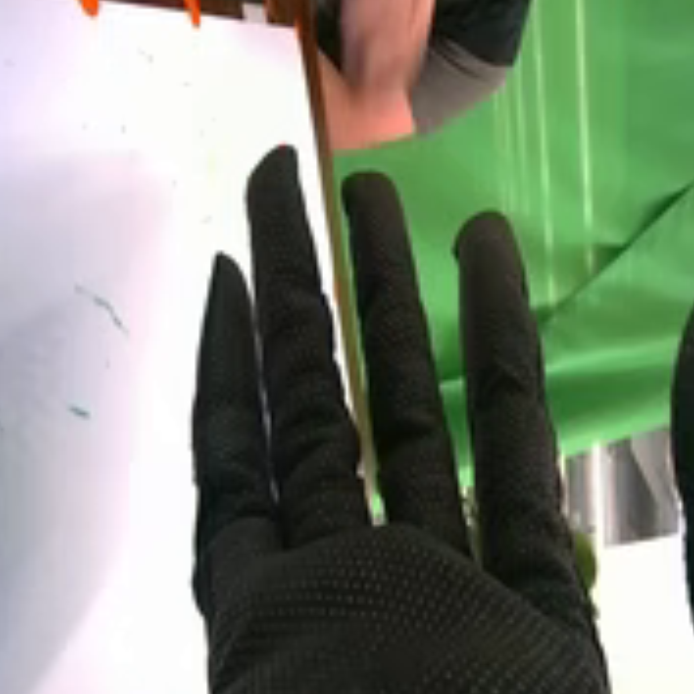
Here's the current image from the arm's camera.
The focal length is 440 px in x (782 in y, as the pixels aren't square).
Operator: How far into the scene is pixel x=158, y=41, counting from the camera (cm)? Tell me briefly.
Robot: About 23 centimetres.
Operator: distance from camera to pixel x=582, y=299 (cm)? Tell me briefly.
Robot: Around 141 centimetres.
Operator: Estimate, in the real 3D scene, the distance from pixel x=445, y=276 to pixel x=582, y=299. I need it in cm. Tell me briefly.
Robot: Estimated: 46 centimetres.
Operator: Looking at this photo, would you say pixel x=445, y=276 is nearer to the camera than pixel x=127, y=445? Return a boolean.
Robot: False
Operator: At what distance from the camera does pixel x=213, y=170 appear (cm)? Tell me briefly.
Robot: Somewhere near 28 centimetres.
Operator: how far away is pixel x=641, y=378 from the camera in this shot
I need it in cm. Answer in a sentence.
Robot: It's 142 centimetres away.
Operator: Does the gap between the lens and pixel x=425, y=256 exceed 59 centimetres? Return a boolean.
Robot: True
